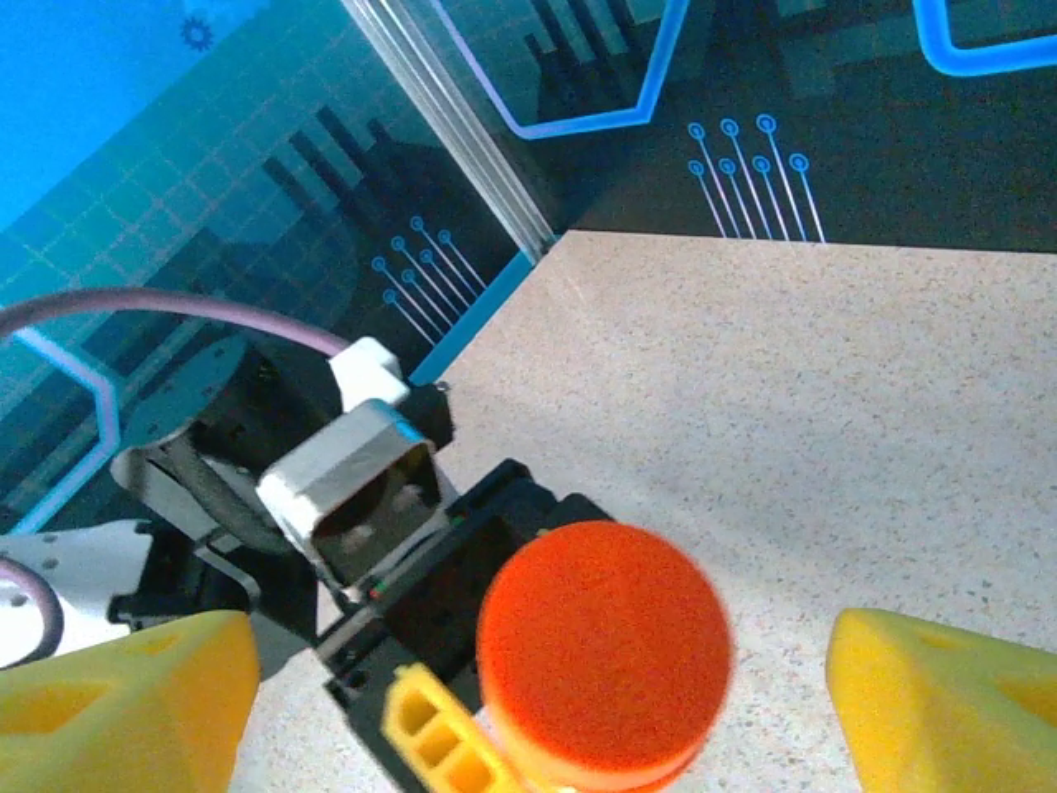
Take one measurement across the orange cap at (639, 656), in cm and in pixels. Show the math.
Real span ~ 4.7 cm
Edges: (478, 656), (730, 656)
Span in the image = 730 - 478 = 252 px
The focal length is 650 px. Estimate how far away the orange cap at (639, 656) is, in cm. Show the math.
Distance = focal length * real span / span in the image = 650 * 4.7 / 252 = 12.1 cm
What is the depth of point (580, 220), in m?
0.841
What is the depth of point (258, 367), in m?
0.245
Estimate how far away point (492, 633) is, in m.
0.125
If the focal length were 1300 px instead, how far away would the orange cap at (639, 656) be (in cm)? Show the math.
Distance = focal length * real span / span in the image = 1300 * 4.7 / 252 = 24.2 cm
